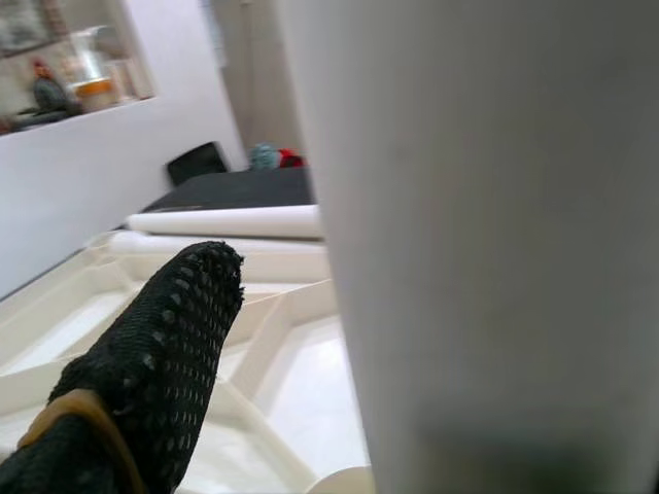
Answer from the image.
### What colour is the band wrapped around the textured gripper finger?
The band is tan.

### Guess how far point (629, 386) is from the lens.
5 cm

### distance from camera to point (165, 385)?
6 cm

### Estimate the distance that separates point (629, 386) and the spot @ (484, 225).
3 cm

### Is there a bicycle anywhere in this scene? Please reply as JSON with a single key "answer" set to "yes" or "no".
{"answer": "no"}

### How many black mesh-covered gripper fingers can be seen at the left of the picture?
Just one

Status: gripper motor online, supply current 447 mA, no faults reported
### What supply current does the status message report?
447 mA

